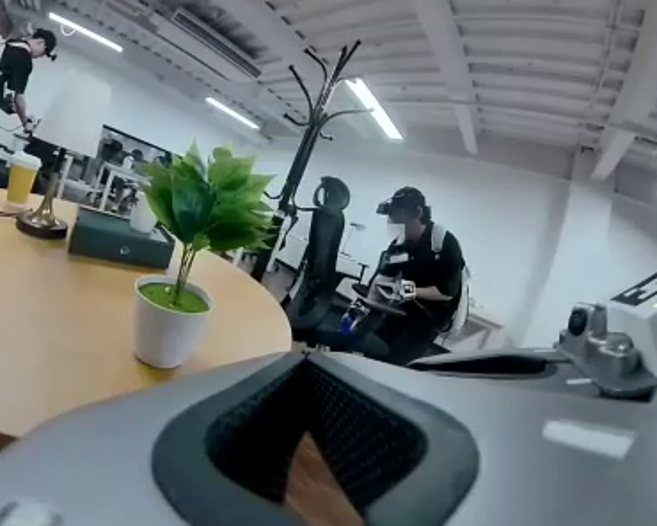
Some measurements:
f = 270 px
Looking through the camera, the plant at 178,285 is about 30.7 centimetres away.
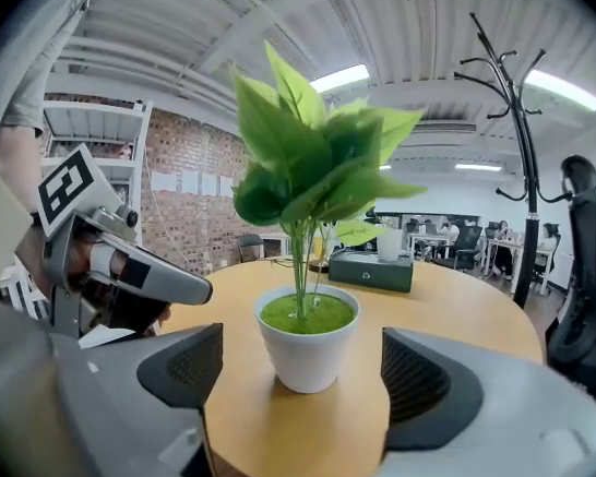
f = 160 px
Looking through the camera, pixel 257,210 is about 14.5 centimetres away.
